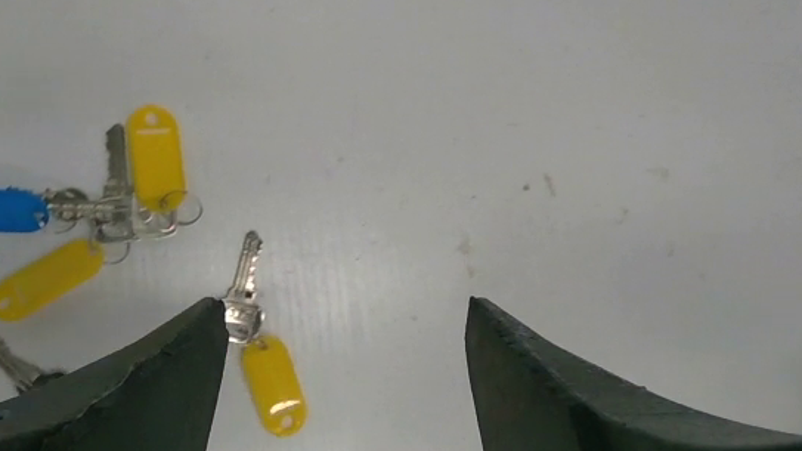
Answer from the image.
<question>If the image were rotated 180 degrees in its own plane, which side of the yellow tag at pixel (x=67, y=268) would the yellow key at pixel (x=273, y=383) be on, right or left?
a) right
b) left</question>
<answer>b</answer>
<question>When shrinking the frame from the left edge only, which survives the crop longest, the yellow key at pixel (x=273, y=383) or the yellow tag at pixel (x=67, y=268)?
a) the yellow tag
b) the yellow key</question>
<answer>b</answer>
